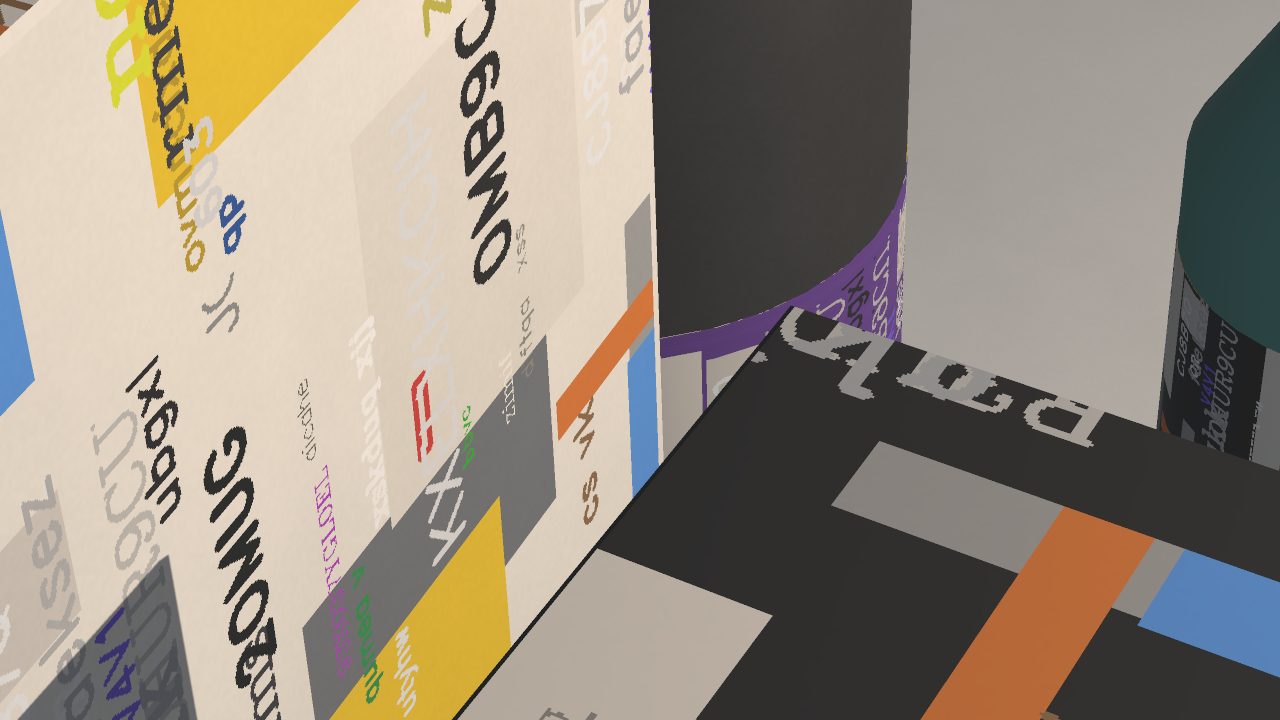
[request] Quick one: depth of the point at (1238,375) (centimeters)?
[reply] 52.0
[request] What's the range from the camera to the point at (1148,421) (centimeters)?
[reply] 65.9
[request] I want to know how far the point at (843,669) is from the camera. Use centimeters.
[reply] 22.5
[request] Give me the depth of the point at (1235,403). Use centimeters.
[reply] 52.4
[request] dist the point at (859,312) to the point at (1238,375) (centimeters)?
[reply] 8.8
[request] Depth estimate for the point at (1217,402), please. Use centimeters.
[reply] 52.8
